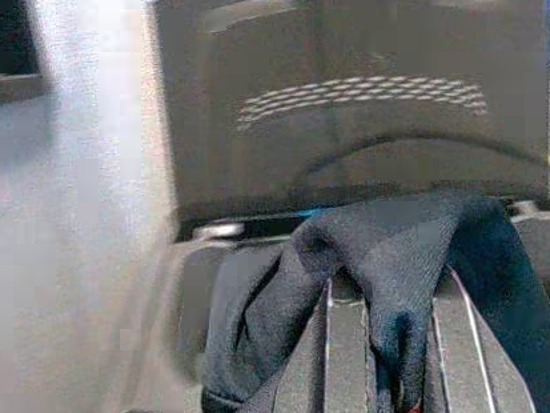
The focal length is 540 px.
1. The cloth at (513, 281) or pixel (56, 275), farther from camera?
Pixel (56, 275) sits farther back.
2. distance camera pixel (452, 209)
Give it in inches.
4 in, roughly.
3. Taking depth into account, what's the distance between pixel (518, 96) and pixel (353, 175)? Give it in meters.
Looks like 0.19 m.
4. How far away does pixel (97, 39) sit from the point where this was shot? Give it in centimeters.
Close to 65 cm.
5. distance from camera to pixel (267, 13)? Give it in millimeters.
It's roughly 511 mm from the lens.
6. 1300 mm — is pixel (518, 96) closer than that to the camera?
yes
